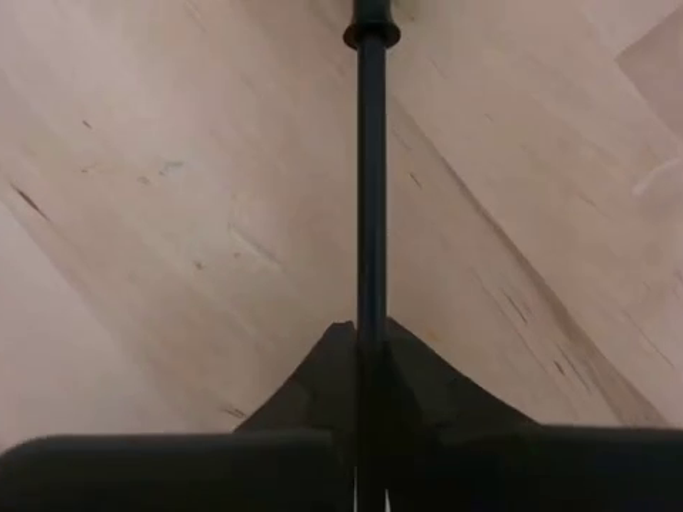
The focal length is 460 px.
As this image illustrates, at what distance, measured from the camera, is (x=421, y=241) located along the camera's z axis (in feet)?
0.378

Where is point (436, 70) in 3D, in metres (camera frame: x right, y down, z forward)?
(0.023, -0.045, 0.114)

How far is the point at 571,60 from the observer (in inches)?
4.49

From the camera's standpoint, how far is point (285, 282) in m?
0.115

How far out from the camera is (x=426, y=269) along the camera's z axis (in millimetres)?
115

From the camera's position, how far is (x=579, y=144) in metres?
0.115

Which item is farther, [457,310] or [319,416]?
[457,310]

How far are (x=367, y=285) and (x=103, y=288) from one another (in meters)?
0.069

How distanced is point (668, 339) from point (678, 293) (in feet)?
0.038

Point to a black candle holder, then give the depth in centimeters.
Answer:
(369, 185), 9.5 centimeters

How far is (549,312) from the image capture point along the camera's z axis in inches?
4.58

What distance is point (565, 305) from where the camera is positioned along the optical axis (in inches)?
4.57

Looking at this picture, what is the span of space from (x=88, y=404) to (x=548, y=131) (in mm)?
135

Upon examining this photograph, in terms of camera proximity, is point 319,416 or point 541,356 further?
point 541,356

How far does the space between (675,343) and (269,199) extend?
106 mm

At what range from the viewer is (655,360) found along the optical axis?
0.384ft

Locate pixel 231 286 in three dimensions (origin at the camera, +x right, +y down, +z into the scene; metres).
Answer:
(-0.028, 0.008, 0.115)
